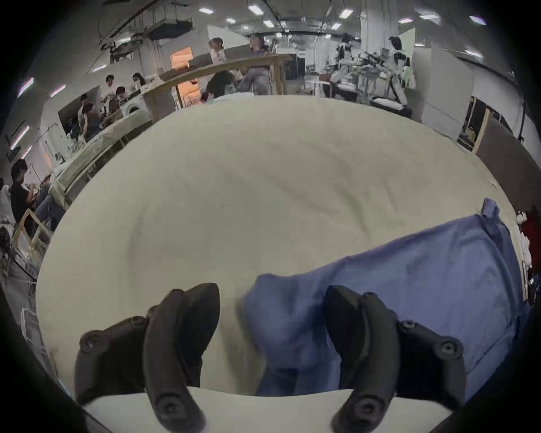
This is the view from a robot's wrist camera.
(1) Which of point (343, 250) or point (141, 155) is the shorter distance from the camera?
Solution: point (343, 250)
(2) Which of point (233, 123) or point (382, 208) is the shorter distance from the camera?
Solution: point (382, 208)
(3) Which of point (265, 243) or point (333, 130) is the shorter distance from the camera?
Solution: point (265, 243)
